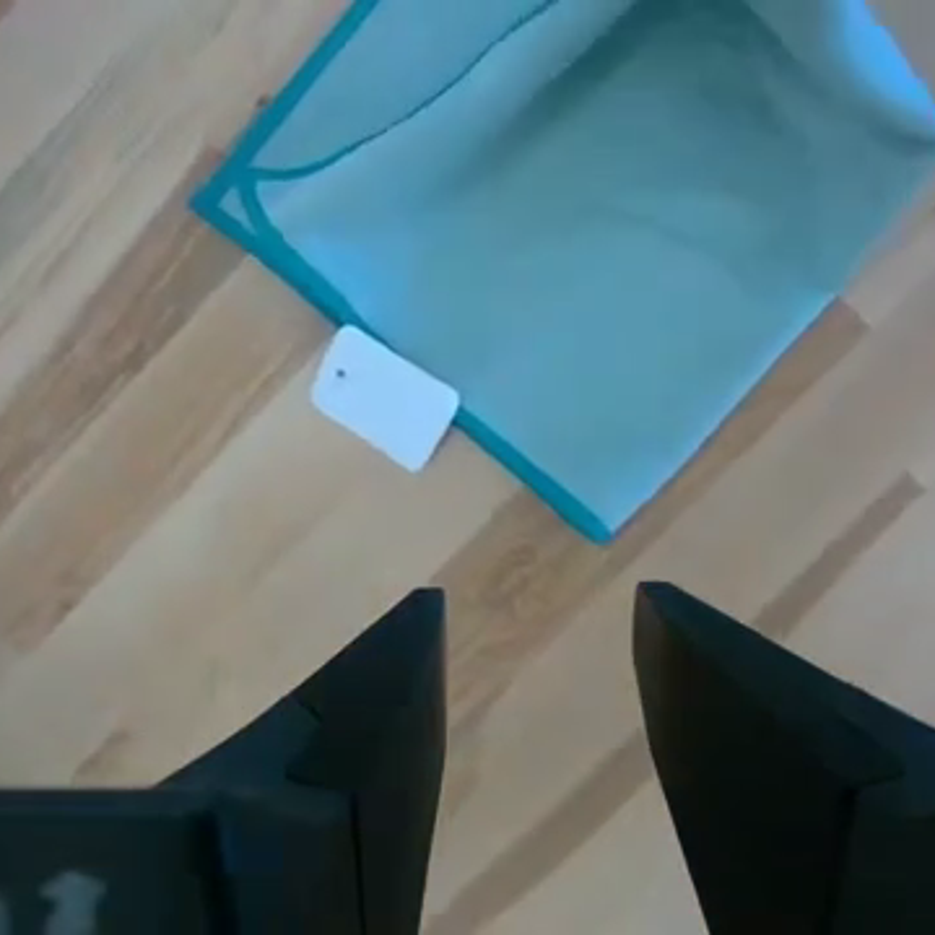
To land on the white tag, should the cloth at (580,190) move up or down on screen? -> down
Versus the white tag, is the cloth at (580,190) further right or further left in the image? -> right
